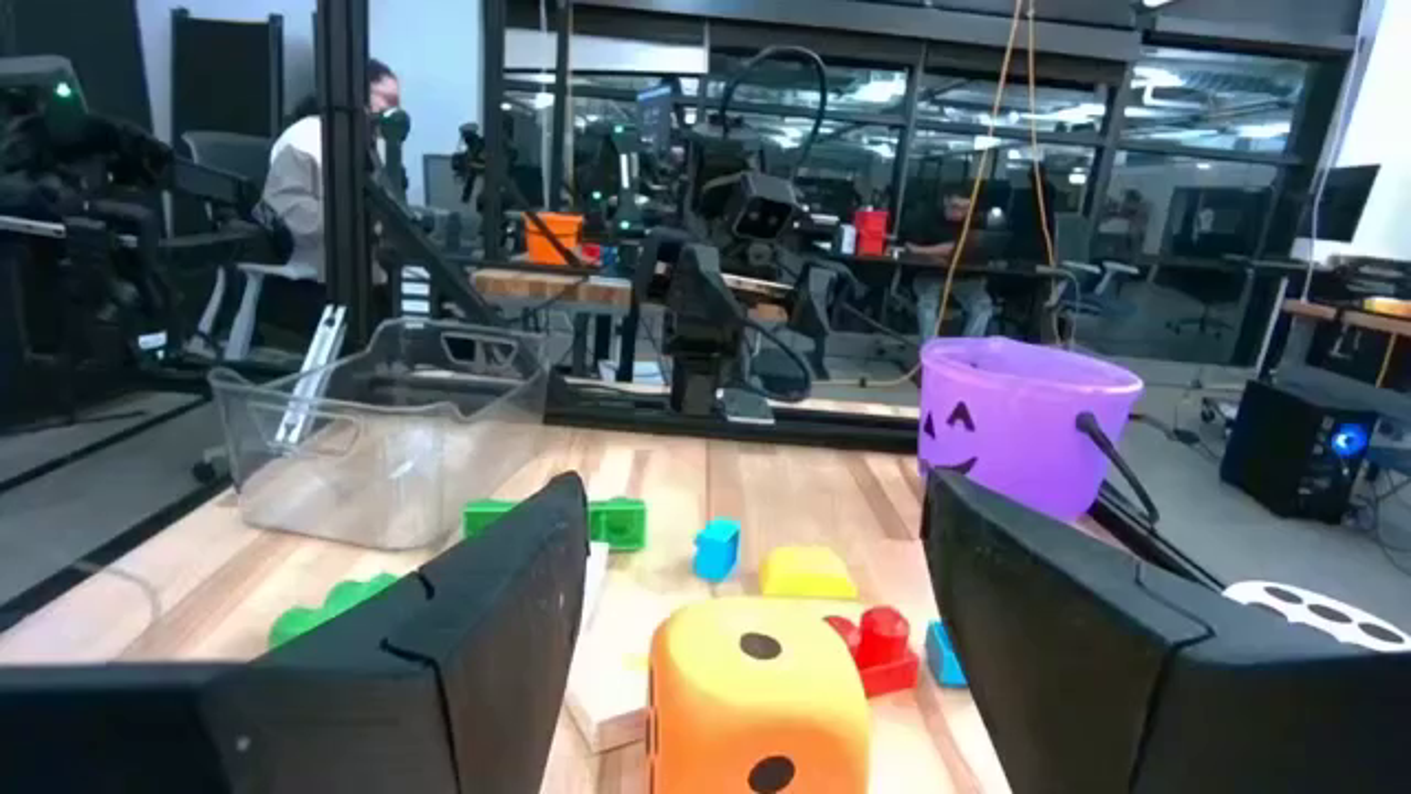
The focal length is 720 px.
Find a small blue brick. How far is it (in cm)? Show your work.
Pixel: (717, 539)
Edge pixels: (713, 581), (718, 519)
Apparent size = √((718 − 713)² + (581 − 519)²) = 62 px
True size ≈ 4.1 cm
Distance from the camera = focal length × true size ÷ apparent size = 720 × 4.1 ÷ 62 = 47.6 cm
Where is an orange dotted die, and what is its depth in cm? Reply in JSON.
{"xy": [757, 715], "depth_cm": 25.5}
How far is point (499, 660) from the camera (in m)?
0.071
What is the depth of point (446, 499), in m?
0.502
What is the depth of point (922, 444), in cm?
62.9
